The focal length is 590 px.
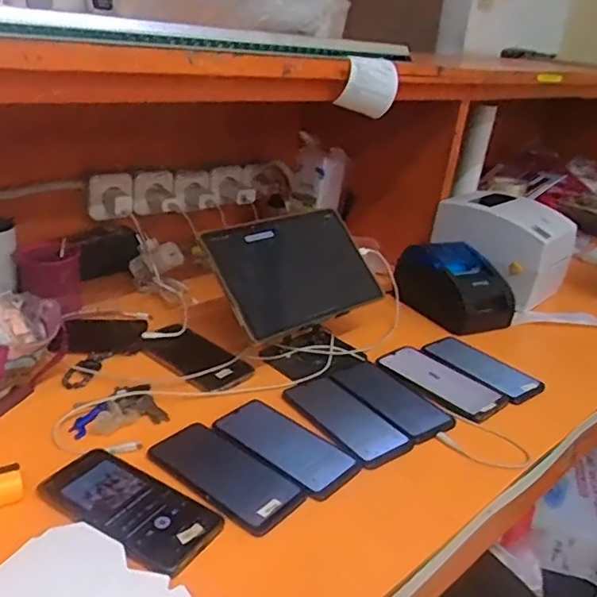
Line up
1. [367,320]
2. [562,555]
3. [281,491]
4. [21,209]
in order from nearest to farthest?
1. [281,491]
2. [367,320]
3. [21,209]
4. [562,555]

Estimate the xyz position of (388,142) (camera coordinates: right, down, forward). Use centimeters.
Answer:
(17.8, -30.8, 115.7)

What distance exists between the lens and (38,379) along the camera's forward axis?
28.32 inches

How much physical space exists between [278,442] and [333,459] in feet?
0.207

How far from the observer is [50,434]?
0.635 m

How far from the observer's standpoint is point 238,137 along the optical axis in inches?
45.96

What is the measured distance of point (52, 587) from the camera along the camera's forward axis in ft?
1.485

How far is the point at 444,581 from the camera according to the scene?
58.2 cm

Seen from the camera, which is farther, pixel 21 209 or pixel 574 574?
pixel 574 574

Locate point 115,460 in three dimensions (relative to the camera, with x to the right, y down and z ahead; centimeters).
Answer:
(-18.5, 16.4, 59.2)

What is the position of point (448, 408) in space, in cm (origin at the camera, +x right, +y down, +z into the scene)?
(19.1, 14.0, 74.8)

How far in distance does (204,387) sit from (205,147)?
0.629 meters

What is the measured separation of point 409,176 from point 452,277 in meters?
0.256

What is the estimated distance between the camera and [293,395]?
73.3cm

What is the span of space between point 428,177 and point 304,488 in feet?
2.433

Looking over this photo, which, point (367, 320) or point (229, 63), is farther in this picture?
point (367, 320)

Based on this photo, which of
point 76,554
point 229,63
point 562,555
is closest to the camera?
point 76,554

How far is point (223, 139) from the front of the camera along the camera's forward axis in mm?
1186

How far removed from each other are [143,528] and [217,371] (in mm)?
279

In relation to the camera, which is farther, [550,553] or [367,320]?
[550,553]

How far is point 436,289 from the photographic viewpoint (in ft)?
3.450

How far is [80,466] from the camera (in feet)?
1.903

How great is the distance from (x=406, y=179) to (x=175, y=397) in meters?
0.701
